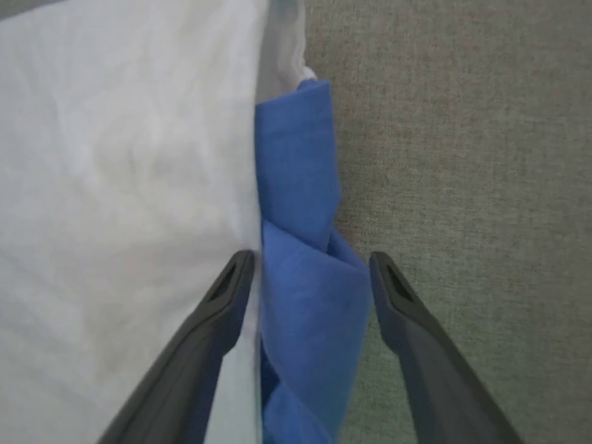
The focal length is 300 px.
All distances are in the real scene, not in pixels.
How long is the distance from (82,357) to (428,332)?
148 mm

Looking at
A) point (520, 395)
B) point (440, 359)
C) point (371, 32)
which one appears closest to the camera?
point (440, 359)

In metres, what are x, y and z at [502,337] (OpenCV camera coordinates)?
(0.073, 0.041, 0.103)

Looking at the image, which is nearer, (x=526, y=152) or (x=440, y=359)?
(x=440, y=359)

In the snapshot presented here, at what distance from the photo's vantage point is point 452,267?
0.108 meters

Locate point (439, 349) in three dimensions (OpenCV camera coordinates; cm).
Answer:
(3.1, 2.8, 6.5)

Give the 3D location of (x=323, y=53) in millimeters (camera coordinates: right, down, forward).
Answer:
(11, -71, 126)

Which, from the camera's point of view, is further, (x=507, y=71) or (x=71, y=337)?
(x=71, y=337)

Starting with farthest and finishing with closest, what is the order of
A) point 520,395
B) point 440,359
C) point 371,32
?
1. point 371,32
2. point 520,395
3. point 440,359

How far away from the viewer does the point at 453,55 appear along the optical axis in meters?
0.121

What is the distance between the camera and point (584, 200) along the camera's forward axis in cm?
10.7

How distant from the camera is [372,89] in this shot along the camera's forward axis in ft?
0.395

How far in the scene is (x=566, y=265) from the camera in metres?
0.104

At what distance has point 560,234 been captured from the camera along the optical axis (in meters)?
0.106

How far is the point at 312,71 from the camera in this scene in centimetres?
12.5

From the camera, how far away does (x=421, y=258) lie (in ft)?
0.358

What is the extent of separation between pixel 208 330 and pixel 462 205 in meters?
0.096

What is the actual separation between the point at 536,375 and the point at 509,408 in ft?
0.049

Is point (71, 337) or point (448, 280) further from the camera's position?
point (71, 337)

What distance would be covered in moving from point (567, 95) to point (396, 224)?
3.58 inches

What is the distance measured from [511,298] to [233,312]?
9.7 cm

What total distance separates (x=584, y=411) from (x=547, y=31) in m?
0.153

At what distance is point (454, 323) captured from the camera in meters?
0.106
